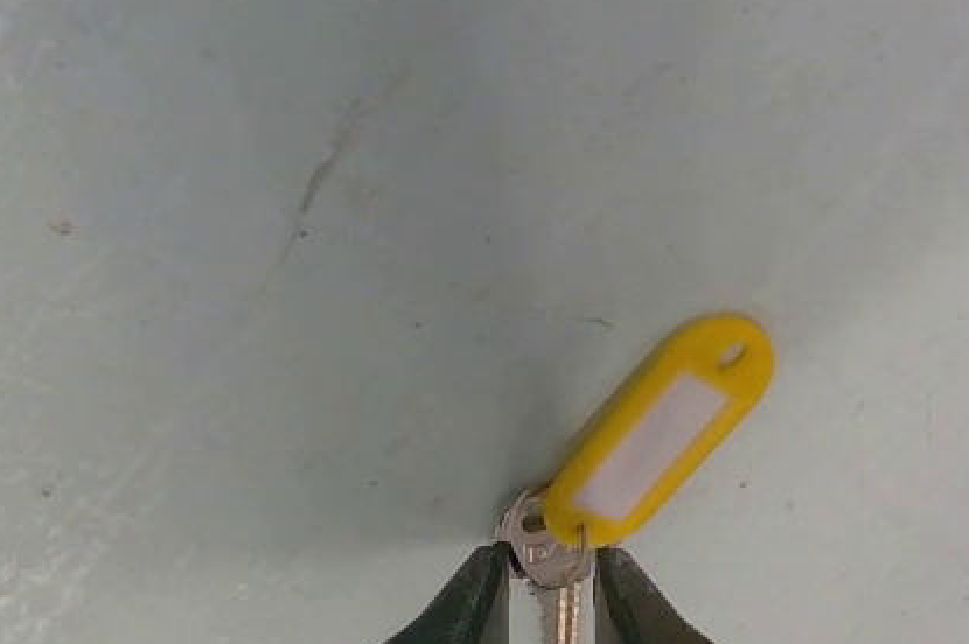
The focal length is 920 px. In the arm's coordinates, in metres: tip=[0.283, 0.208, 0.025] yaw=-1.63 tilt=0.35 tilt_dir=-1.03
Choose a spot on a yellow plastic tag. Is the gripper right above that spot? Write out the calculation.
Yellow plastic tag: pixel (710, 369)
Where the gripper would land: (539, 534)
Error right in the image ~ 0.029 m
Error up in the image ~ 0.027 m
Image right, in the arm's axes = (cos(yaw), sin(yaw)) = (cos(-1.63), sin(-1.63)) = (-0.059, -0.998)
Image up, in the arm's axes = (-sin(yaw), cos(yaw)) = (0.998, -0.059)
Move = error right * image right + error up * image up = 0.029 * (-0.059, -0.998) + 0.027 * (0.998, -0.059) = (0.025, -0.031) m
Target = tip + move = (0.283, 0.208) + (0.025, -0.031) = (0.308, 0.177) m
Length of the move = sqrt(0.025**2 + (-0.031)**2) = 0.040 m
Lined up (within 0.02 m)? 0.040 >= 0.02, so no
